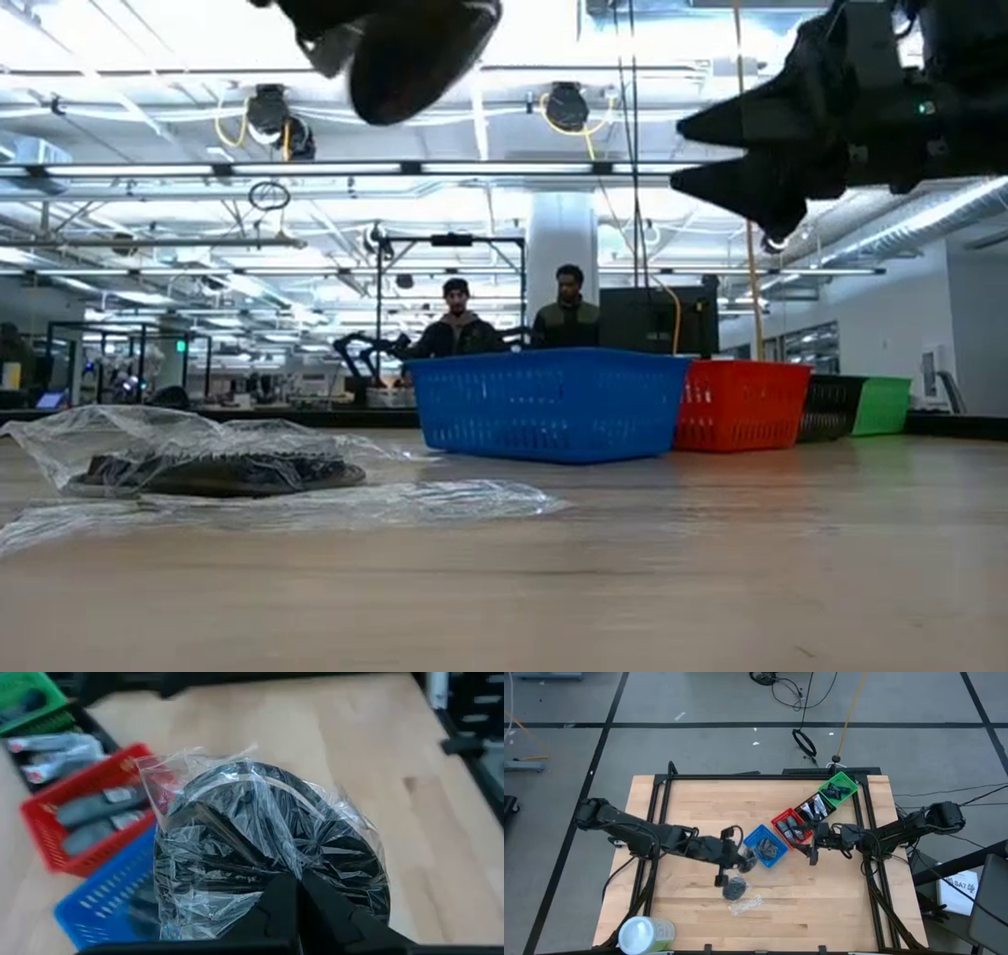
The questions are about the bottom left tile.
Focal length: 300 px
Give me the direct distance from the dark round disc at <270, 856> to the surface at <335, 863>. I need it in metres. Just the number.
0.025
the depth at the dark round disc at <270, 856> in metres? Just the number.
0.106
distance camera the surface at <335, 863>
I need it in metres. Just the number.
0.109
